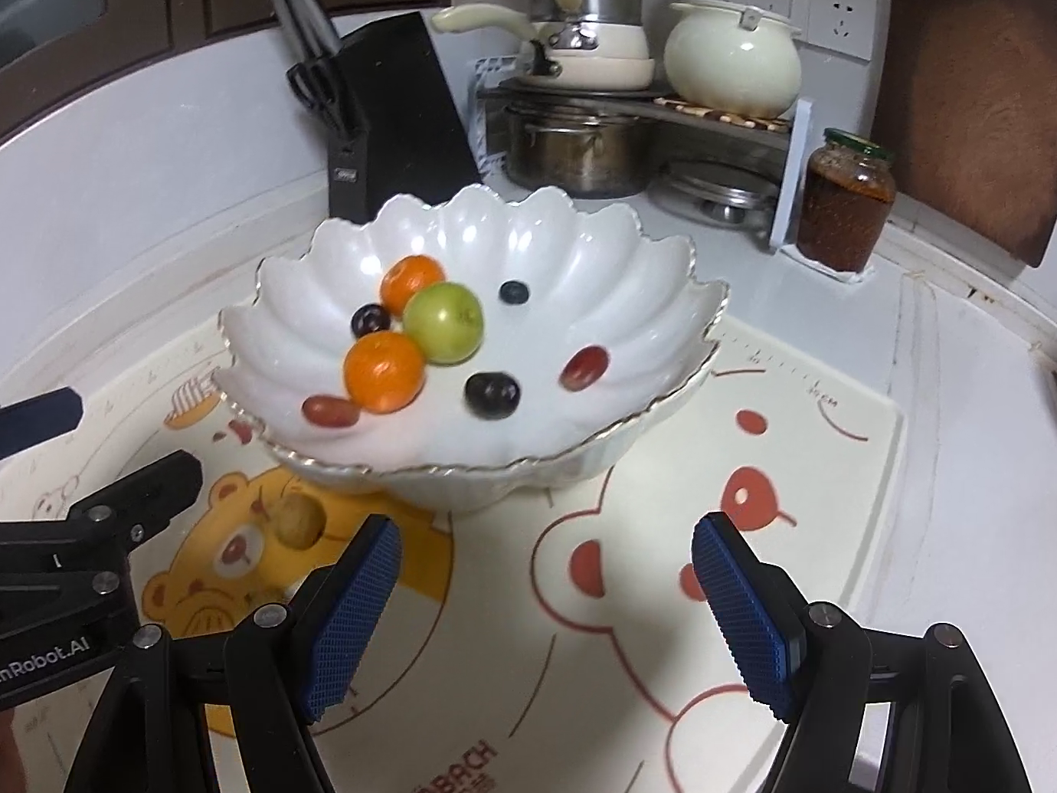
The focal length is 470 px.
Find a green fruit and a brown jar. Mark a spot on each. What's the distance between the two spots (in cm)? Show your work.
Green fruit: at (443, 319), depth ≈ 26.0 cm
Brown jar: at (852, 188), depth ≈ 36.1 cm
Difference across the image ≈ 39.1 cm
Depth difference = 36.1 - 26.0 = 10.1 cm
Total distance = sqrt(difference across the image^2 + depth difference^2) = sqrt(39.1^2 + 10.1^2) = 40.4 cm
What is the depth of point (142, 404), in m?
0.264
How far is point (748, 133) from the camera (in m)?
0.376
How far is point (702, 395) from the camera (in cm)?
28.2
